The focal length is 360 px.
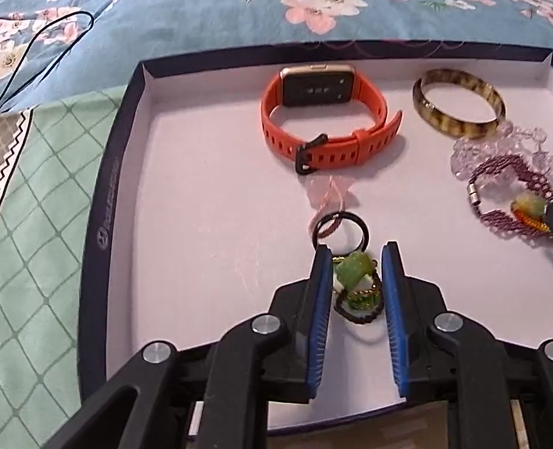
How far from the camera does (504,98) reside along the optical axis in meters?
0.201

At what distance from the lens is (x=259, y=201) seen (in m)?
0.165

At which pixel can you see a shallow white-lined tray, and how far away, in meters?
(165, 160), 0.182 meters

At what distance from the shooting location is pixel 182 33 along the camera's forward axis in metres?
0.361

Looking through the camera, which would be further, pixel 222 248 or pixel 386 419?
pixel 222 248

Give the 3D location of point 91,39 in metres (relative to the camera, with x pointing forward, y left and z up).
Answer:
(0.369, 0.247, 0.212)

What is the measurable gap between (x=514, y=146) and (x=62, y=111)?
290 millimetres

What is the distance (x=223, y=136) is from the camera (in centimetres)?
18.9

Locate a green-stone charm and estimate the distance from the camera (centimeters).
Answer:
[355, 275], 13.3 centimeters

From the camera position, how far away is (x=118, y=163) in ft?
0.509

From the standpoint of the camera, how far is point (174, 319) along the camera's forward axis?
5.42 inches

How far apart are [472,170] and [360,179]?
0.193ft

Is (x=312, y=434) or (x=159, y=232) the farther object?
(x=159, y=232)

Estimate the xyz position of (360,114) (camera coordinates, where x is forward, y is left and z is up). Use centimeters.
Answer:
(19.2, -4.6, 6.2)

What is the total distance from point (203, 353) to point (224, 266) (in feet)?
0.228

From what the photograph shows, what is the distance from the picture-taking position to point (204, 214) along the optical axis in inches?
6.41

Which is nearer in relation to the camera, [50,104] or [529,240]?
[529,240]

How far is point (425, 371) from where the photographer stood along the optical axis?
0.065 metres
